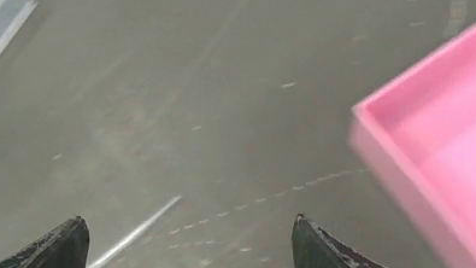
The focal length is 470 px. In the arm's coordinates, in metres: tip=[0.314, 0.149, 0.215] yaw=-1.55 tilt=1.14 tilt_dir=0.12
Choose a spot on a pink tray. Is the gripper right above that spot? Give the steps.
Pink tray: pixel (435, 135)
Going straight down, the gripper lands at: (251, 266)
Error right in the picture ≈ 0.133 m
Error up in the picture ≈ 0.088 m
Picture right, in the arm's axes = (cos(yaw), sin(yaw)) = (cos(-1.55), sin(-1.55)) = (0.021, -1.000)
Picture up, in the arm's axes = (-sin(yaw), cos(yaw)) = (1.000, 0.021)
Move = error right × picture right + error up × picture up = 0.133 × (0.021, -1.000) + 0.088 × (1.000, 0.021) = (0.091, -0.131) m
Goal = tip + move = (0.314, 0.149) + (0.091, -0.131) = (0.405, 0.018) m
Distance to move = √(0.091² + (-0.131)²) = 0.160 m
Lined up (within 0.02 m)? 0.160 ≥ 0.02, so no
